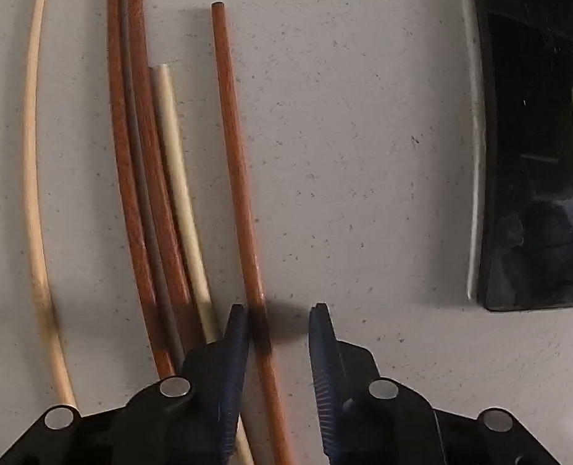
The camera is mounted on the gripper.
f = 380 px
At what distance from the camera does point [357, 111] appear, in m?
0.131 meters
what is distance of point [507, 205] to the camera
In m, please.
0.125 meters
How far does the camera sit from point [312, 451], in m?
0.137 meters
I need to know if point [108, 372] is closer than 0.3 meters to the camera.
yes
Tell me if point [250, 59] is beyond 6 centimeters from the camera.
yes
